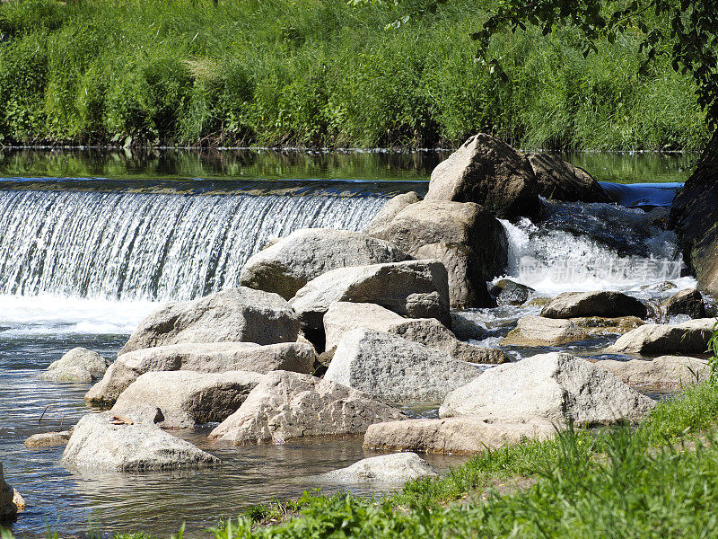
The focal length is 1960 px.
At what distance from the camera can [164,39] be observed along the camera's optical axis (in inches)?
2200

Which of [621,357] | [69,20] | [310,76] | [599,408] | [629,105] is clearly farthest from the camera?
[69,20]

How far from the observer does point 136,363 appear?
50.9 ft

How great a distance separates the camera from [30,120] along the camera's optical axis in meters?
54.2

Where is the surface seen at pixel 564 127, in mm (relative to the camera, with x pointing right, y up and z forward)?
(4310, 2976, 40906)

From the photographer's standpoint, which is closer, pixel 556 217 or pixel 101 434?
pixel 101 434

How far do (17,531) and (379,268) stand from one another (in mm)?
10312

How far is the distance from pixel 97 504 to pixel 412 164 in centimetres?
2872

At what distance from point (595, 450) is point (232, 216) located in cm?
1875

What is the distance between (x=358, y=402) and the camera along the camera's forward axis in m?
13.2

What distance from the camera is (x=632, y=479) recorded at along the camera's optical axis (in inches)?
257

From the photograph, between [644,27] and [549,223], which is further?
[549,223]

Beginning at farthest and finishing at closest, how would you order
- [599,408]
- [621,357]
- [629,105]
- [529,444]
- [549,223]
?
[629,105] > [549,223] > [621,357] > [599,408] > [529,444]

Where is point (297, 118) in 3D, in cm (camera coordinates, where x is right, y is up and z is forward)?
(-149, 367, 4741)

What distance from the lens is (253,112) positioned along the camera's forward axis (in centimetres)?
4897

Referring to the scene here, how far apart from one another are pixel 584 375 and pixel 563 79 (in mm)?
29066

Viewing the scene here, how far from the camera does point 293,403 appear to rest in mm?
13078

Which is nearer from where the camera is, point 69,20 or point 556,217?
point 556,217

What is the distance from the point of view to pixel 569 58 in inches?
1674

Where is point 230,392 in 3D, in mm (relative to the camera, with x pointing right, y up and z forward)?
(-931, -885, 14125)

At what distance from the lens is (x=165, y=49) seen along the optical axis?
5322 centimetres

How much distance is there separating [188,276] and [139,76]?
82.8ft

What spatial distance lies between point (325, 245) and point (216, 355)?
243 inches
